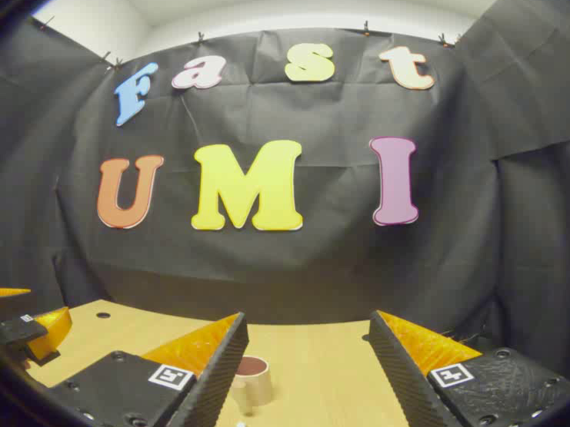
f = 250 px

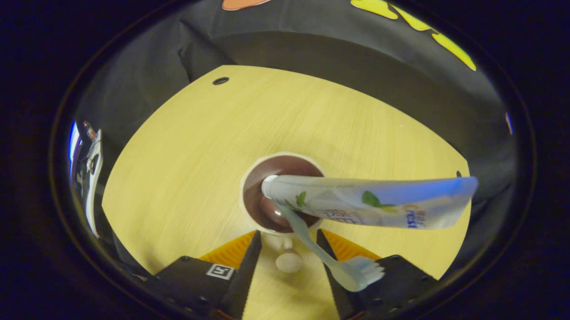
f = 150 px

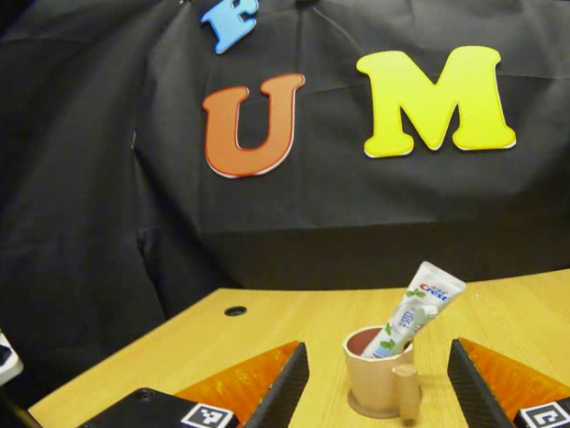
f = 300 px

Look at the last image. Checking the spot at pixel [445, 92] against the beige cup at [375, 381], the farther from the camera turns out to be the spot at pixel [445, 92].
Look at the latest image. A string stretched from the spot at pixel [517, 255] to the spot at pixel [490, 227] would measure 4.3 inches.
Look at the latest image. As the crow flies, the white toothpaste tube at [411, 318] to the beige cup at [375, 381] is 3.4 inches.
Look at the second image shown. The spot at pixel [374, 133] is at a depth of 10.9 inches.
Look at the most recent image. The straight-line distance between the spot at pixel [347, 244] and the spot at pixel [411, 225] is 6.0 inches.
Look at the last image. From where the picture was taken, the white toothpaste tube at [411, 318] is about 9.3 inches away.
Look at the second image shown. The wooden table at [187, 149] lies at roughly 9.8 inches from the camera.
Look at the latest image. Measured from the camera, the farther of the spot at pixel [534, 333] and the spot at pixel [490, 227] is the spot at pixel [490, 227].
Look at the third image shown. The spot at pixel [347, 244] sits 25.6 inches from the camera.
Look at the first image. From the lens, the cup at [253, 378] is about 11.7 inches away.
